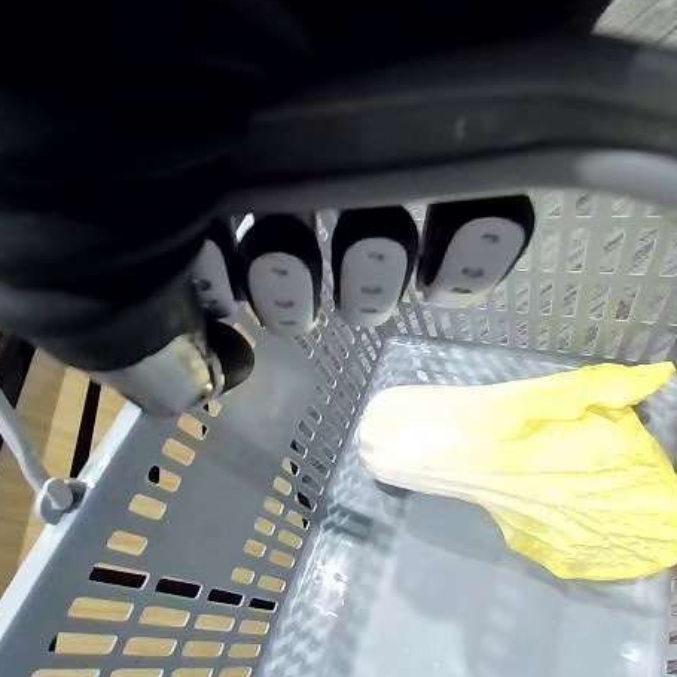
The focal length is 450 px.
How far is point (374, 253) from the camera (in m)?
0.087
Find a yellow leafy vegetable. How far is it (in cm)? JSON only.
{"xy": [575, 433], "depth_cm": 24.8}
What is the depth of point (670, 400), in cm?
25.5
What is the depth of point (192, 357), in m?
0.091
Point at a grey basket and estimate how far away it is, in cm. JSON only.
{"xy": [231, 546], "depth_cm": 23.0}
